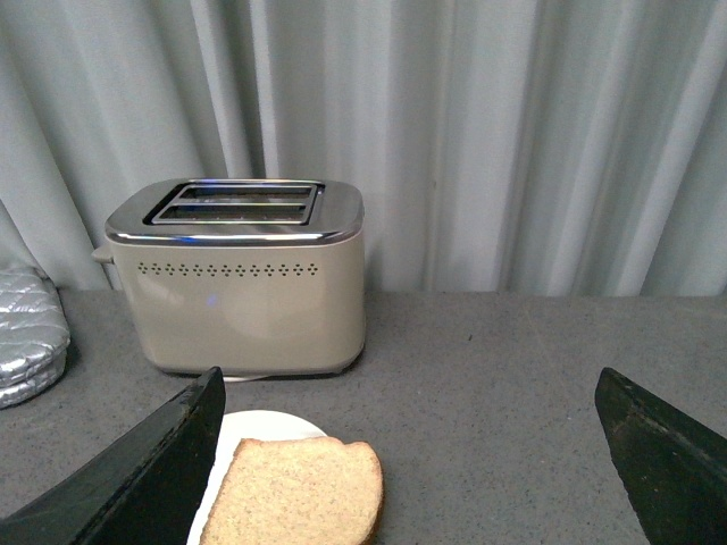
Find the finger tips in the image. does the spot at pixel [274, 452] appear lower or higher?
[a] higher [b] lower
b
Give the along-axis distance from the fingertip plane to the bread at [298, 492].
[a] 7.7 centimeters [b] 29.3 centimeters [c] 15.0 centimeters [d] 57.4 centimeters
c
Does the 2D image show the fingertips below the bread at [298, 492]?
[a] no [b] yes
a
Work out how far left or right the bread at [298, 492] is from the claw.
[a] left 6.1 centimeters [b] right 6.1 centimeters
a
